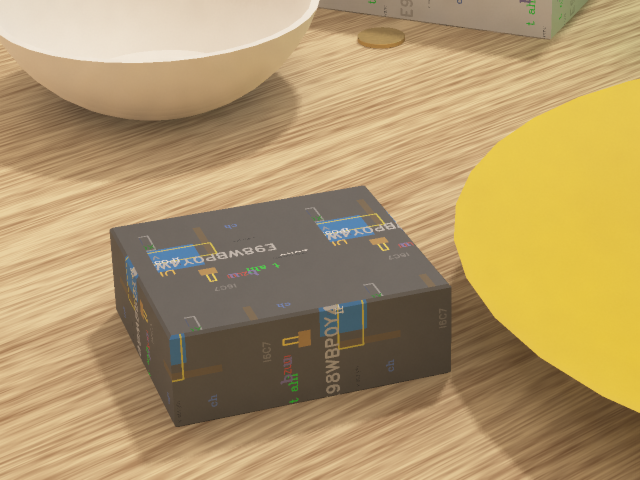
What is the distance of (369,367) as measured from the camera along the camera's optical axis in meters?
0.513

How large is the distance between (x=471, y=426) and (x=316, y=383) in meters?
0.044

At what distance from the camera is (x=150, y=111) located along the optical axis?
2.186 ft

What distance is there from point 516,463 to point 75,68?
24.3 centimetres

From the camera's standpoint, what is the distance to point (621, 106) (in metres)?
0.631

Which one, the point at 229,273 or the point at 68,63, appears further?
the point at 68,63

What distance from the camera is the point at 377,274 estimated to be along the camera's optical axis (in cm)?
51.6

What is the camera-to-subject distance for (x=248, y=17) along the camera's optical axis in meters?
0.732

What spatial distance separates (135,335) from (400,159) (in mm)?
151

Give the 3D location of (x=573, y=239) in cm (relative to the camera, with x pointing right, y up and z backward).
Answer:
(7.7, 0.0, -56.9)

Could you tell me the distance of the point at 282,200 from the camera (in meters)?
0.559

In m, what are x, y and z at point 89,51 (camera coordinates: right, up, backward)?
(-0.089, 0.073, -0.728)

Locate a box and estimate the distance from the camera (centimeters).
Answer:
[279, 304], 50.2 centimeters

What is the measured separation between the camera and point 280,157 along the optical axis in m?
0.654

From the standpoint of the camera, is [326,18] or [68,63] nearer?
[68,63]

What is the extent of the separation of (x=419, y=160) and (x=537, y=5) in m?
0.125

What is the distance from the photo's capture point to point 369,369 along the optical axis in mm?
513

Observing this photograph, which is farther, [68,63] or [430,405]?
[68,63]
